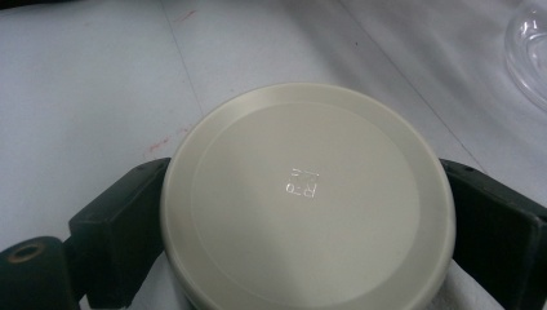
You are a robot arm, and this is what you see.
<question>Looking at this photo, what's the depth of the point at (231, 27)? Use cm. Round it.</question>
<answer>14 centimeters</answer>
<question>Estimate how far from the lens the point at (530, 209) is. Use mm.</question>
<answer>60 millimeters</answer>
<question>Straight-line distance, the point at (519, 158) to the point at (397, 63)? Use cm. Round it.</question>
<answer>6 centimeters</answer>
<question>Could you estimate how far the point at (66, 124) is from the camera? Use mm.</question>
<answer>116 millimeters</answer>
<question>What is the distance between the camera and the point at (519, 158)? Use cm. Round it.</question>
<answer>11 centimeters</answer>
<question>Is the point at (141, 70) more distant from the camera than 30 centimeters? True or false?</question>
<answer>false</answer>
